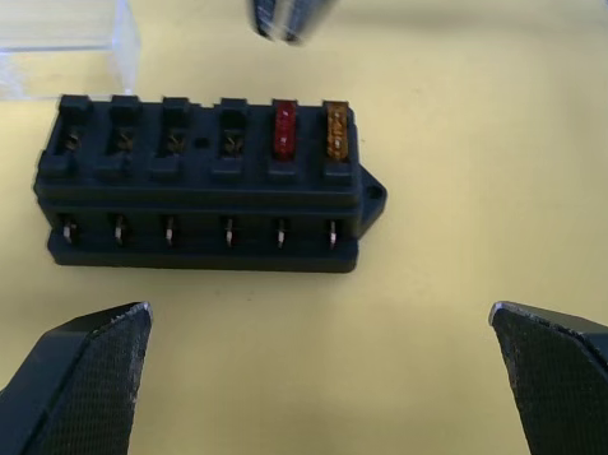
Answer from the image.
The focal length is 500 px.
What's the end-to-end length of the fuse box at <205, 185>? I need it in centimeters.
Approx. 10.2 centimeters
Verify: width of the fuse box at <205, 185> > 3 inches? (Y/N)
N
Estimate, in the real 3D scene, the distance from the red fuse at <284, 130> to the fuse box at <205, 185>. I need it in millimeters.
Approx. 27 millimeters
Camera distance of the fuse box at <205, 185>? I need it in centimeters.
Approx. 13.5 centimeters
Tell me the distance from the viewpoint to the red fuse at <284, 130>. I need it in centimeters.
Approx. 13.9 centimeters
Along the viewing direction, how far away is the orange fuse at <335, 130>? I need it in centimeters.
Approx. 13.8 centimeters
